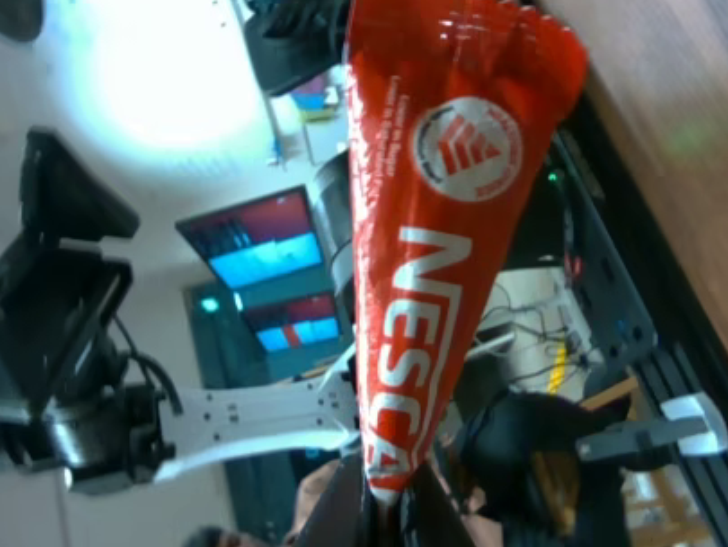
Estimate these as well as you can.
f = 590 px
Input: Which one is closer up, the spot at [148, 191] or the spot at [151, 430]?
Output: the spot at [151, 430]
Input: Can you tell how far the spot at [204, 161] is from the camera?
Output: approximately 3.13 m
Input: Depth to the spot at [132, 128], please.
Output: approximately 2.90 m
Input: The spot at [245, 121] vs the spot at [383, 429], which is nearer the lens?
Output: the spot at [383, 429]
Input: Checking: how far is the spot at [453, 96] from my camera right now?
Output: approximately 0.09 m
Input: Between the spot at [245, 121] and the spot at [148, 191], what's the distance?
Output: approximately 0.72 m
